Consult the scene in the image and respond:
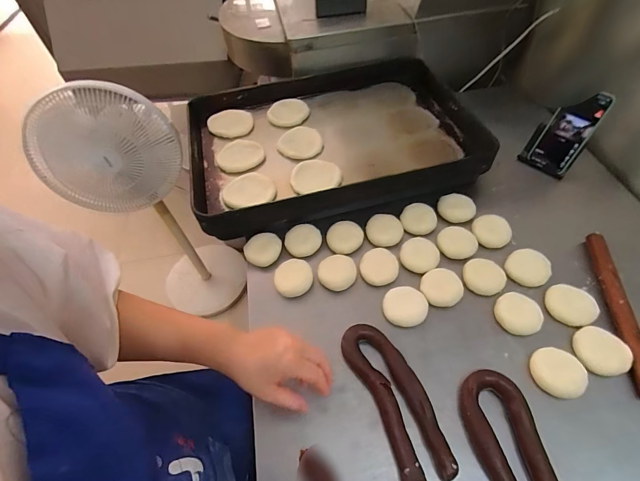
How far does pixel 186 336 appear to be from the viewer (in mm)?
409

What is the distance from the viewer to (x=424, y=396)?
466 mm

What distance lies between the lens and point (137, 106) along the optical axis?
86.3cm

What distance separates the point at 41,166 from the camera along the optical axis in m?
0.852

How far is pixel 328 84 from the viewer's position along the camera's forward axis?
34.79 inches

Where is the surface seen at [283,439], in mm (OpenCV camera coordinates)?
(-51, 281, 482)

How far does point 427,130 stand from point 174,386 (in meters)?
0.711

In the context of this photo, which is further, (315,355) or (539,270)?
(539,270)

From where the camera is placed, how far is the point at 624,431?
1.498ft

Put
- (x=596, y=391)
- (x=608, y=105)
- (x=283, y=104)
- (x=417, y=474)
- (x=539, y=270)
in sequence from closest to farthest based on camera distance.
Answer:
1. (x=417, y=474)
2. (x=596, y=391)
3. (x=539, y=270)
4. (x=608, y=105)
5. (x=283, y=104)

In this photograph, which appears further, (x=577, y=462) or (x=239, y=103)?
(x=239, y=103)

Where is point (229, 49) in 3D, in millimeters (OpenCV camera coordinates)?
(-264, -553, 990)

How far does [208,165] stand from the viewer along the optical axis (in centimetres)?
74.4

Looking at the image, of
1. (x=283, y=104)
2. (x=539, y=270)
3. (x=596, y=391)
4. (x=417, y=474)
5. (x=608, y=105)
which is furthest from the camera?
(x=283, y=104)

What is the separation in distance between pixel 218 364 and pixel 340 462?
0.218m

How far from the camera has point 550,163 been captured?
0.729 metres

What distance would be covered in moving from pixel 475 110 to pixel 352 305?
2.627 ft

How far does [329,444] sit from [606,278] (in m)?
0.520

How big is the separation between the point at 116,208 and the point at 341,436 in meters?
0.859

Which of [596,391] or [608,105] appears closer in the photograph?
[596,391]

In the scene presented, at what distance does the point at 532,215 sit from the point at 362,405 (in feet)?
1.931

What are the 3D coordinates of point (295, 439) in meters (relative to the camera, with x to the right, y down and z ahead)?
(-0.035, 0.281, 0.482)

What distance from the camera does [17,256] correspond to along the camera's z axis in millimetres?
240
